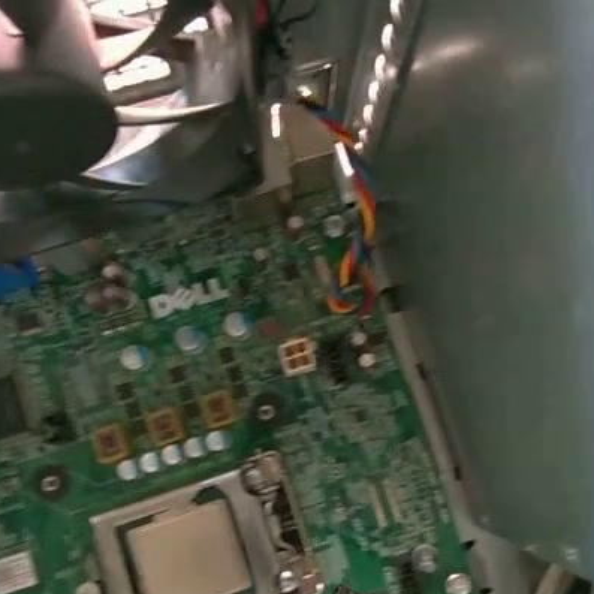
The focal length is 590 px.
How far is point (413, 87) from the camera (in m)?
0.14
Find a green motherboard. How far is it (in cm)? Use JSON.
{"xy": [172, 449], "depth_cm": 19.7}
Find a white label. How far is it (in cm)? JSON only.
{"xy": [14, 575], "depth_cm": 19.3}
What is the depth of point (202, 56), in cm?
13.8
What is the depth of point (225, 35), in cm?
12.4
